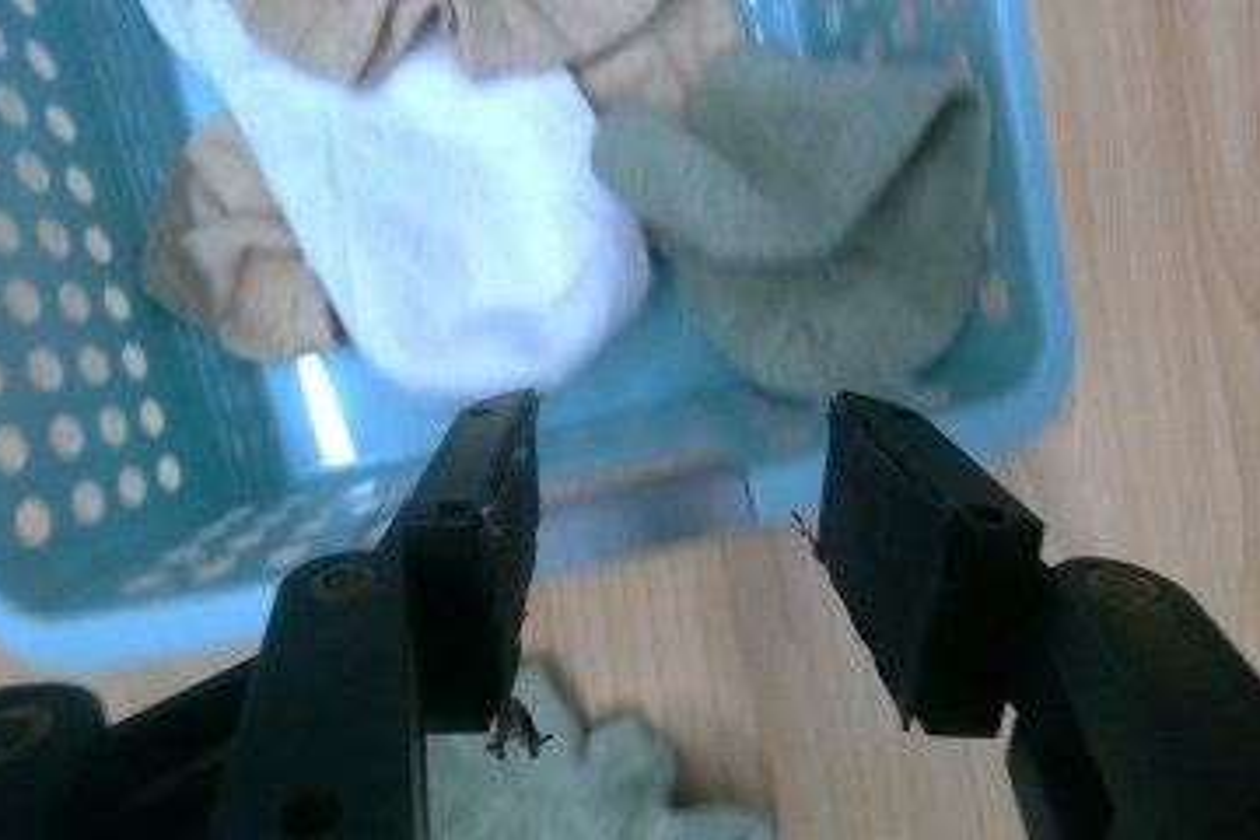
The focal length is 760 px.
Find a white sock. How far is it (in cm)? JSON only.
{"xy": [470, 243], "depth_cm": 19.3}
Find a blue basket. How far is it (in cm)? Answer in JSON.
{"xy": [148, 470], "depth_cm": 18.8}
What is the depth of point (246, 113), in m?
0.188
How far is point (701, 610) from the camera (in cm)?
23.2
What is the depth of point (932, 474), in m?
0.079
